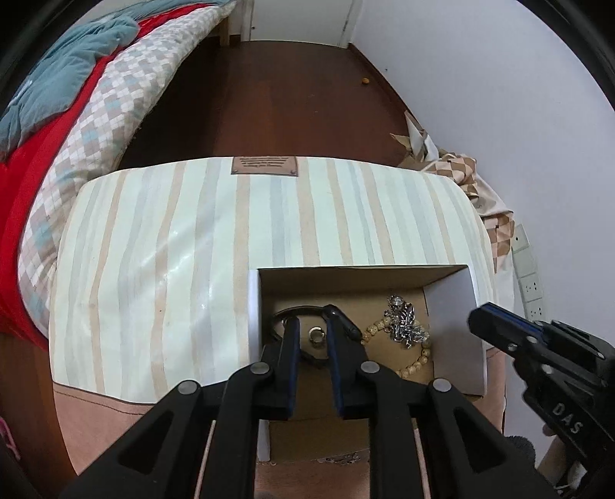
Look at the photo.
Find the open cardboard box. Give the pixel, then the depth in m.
[454, 284], 0.18 m
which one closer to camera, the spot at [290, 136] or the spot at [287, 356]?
spot at [287, 356]
